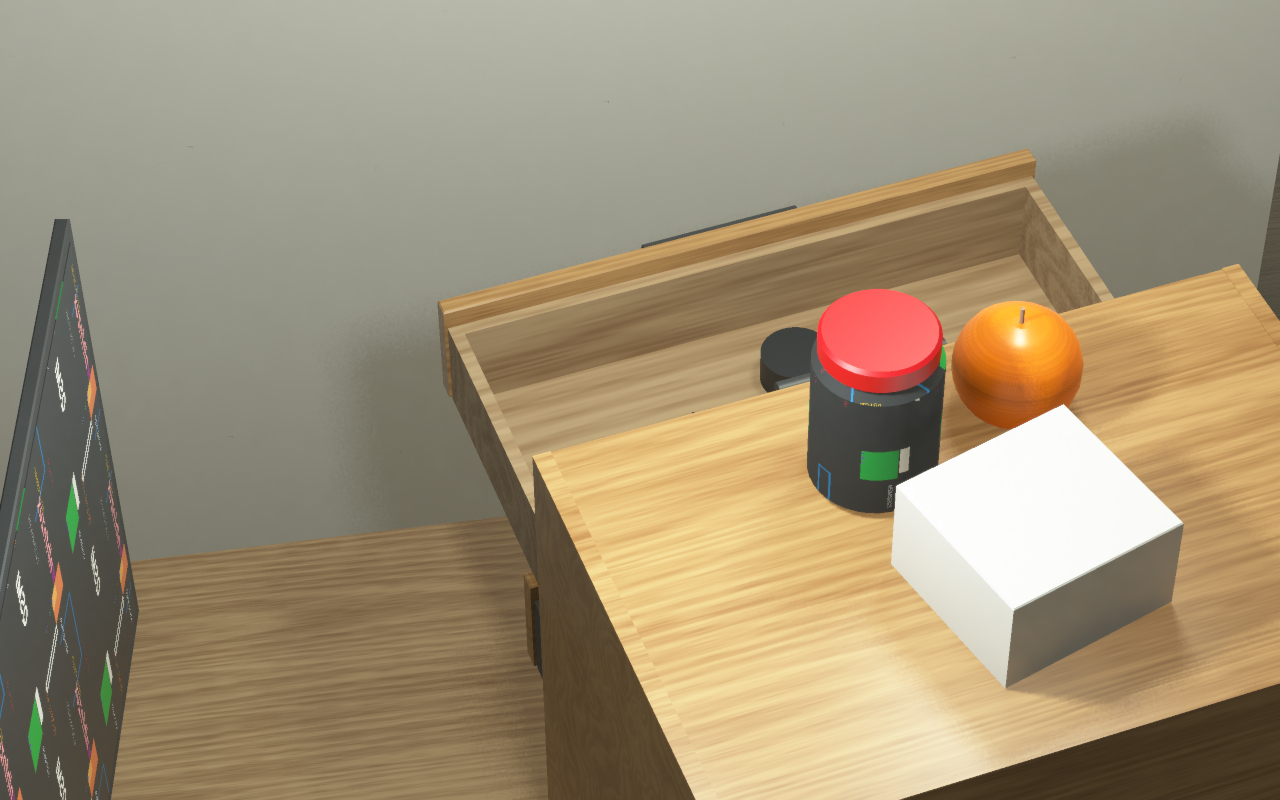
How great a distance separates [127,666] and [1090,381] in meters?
0.585

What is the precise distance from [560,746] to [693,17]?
632 millimetres

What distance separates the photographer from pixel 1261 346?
6.027 feet

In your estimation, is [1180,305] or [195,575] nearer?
[1180,305]

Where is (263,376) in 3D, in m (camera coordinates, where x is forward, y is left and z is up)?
(2.525, 0.281, 0.018)

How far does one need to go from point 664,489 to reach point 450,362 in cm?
29.9

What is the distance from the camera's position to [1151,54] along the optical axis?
2.432 meters

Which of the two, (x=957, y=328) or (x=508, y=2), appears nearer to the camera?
(x=957, y=328)

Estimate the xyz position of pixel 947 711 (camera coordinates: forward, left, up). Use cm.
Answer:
(166.3, -15.1, -15.3)

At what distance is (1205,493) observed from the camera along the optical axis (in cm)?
176.2

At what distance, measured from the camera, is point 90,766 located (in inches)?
72.75

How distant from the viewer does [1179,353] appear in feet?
6.017

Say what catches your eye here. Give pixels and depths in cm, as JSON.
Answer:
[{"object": "jar", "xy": [874, 398], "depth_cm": 169.0}]

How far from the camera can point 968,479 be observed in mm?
1689

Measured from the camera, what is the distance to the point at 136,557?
2.645 meters

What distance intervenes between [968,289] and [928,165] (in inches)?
14.95

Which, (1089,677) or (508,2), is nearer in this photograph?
(1089,677)

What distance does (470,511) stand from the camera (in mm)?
2666
